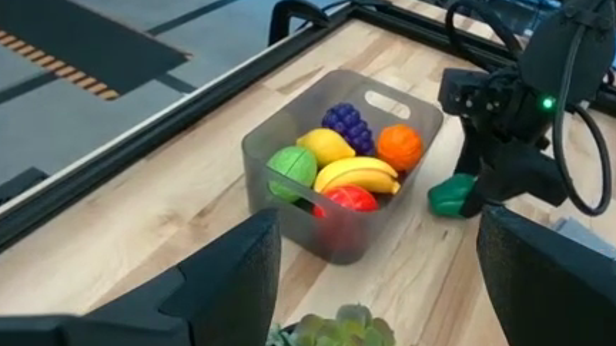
### Depth reading at the point at column 97, row 87?
around 2008 millimetres

### Depth reading at the point at column 312, row 275?
around 415 millimetres

### Depth reading at the point at column 287, row 51?
around 688 millimetres

### Depth reading at the point at column 100, row 57?
around 2181 millimetres

